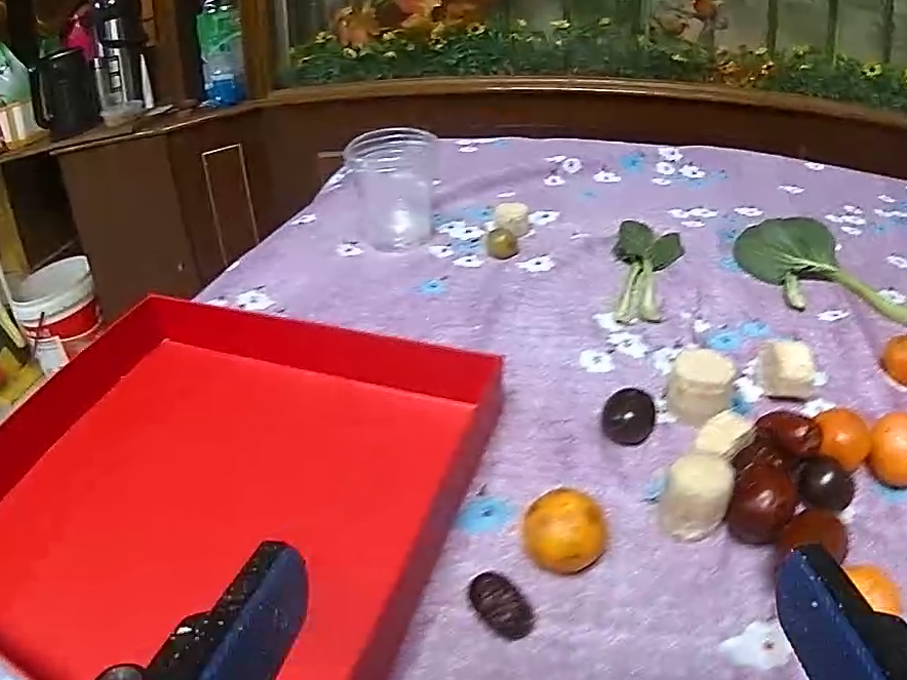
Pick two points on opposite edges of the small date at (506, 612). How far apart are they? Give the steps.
Real span ~ 3.0 cm
Edge pixels: (472, 578), (529, 635)
Span in the image = sqrt((529 - 472)**2 + (635 - 578)**2) = 81 px
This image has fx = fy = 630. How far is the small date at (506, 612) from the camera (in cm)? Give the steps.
Distance = focal length * real span / span in the image = 630 * 3.0 / 81 = 23.3 cm
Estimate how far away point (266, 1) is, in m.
1.216
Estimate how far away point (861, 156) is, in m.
1.290
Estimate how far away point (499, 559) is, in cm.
25.0
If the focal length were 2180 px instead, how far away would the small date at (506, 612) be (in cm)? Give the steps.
Distance = focal length * real span / span in the image = 2180 * 3.0 / 81 = 80.7 cm
